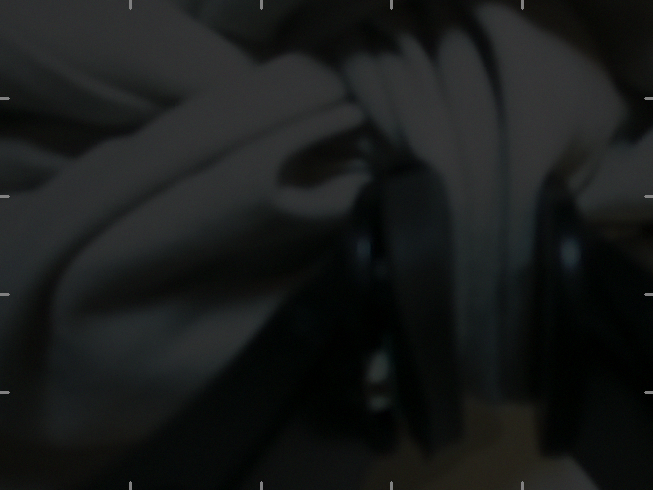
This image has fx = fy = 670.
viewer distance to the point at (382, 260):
9.8 cm
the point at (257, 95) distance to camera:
11.7 cm
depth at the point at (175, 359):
12.3 cm
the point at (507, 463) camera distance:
17.0 cm
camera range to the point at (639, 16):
10.3 cm
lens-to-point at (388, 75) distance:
11.0 cm
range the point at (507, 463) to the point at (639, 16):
11.8 cm
